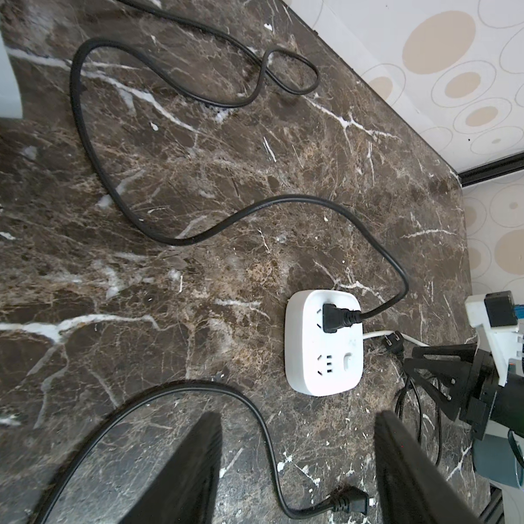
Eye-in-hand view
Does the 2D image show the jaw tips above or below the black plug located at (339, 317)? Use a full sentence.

In the 2D image, the jaw tips are below the black plug located at (339, 317).

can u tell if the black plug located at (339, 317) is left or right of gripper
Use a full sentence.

To reach the black plug located at (339, 317), the hand has to go right.

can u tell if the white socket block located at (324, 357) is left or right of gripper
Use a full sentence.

To reach the white socket block located at (324, 357), the hand has to go right.

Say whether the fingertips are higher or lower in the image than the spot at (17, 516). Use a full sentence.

The fingertips are higher in the image.

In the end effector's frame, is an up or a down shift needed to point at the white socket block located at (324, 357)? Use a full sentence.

To aim directly at the white socket block located at (324, 357), the end effector must shift, in its own frame, down.

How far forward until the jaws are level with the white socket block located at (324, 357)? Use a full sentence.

In the gripper's forward direction, the gap from the tips to the white socket block located at (324, 357) measures 15.7 centimetres.

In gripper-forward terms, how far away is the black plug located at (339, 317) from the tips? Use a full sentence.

Measured along the approach axis, the fingertips are short of the black plug located at (339, 317) by 17.8 centimetres.

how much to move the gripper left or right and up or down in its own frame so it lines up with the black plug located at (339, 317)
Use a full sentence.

The alignment correction needed for the black plug located at (339, 317) in the gripper's own frame is 4.4 centimetres right and 9.2 centimetres down.

